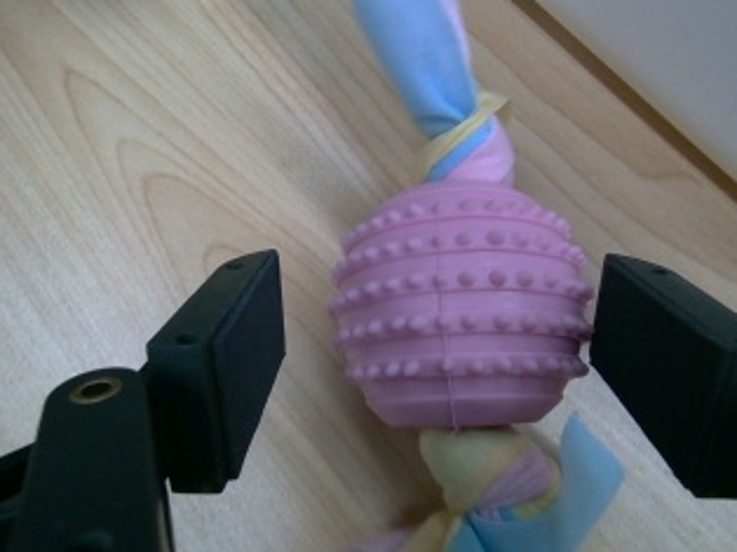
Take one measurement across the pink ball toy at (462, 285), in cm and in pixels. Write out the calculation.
Physical span ≈ 3.9 cm
Edge pixels: (462, 182), (462, 426)
Span in pixels = 426 - 182 = 244 px
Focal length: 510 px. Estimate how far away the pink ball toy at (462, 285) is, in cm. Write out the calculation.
Depth = focal length * physical span / span in pixels = 510 * 3.9 / 244 = 8.2 cm
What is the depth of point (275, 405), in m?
0.13
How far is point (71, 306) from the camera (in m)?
0.14
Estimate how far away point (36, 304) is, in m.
0.14
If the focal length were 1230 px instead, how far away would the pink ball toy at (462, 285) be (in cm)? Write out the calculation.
Depth = focal length * physical span / span in pixels = 1230 * 3.9 / 244 = 19.7 cm
